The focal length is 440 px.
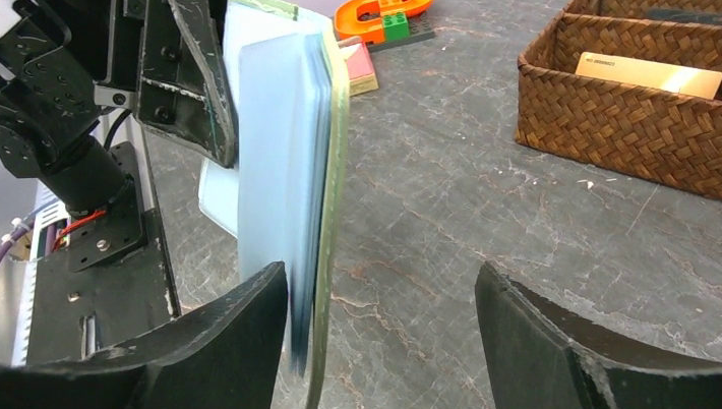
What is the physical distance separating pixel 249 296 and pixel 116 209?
40.8 cm

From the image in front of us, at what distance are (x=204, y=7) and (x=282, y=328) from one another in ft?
0.510

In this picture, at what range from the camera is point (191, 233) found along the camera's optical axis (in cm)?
41.8

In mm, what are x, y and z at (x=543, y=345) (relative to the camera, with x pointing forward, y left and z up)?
(82, -35, -27)

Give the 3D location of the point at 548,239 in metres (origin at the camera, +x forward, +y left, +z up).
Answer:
(0.315, -0.138, -0.026)

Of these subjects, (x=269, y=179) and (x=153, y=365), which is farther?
(x=269, y=179)

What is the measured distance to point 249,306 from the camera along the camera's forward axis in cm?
10.6

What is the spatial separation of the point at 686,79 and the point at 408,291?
0.282 meters

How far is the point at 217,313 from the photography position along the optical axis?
0.323 ft

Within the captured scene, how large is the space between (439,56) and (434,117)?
0.418ft

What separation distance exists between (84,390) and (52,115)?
16.17 inches

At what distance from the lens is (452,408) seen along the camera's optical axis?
9.84 inches

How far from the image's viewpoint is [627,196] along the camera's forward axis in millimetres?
324

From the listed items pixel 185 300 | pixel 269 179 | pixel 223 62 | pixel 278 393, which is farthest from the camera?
pixel 185 300

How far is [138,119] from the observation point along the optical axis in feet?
0.750

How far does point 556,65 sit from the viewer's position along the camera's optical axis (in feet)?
1.369

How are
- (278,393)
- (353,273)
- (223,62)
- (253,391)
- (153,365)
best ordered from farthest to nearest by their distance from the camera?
(353,273) > (278,393) > (223,62) > (253,391) > (153,365)

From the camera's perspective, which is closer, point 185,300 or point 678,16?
point 185,300

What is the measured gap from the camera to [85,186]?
1.431ft

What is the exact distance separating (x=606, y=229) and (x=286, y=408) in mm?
254

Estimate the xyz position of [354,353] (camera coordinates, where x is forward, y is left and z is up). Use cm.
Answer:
(29.1, 0.4, -10.0)

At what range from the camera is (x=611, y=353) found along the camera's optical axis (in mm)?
70

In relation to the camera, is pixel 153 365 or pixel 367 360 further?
pixel 367 360
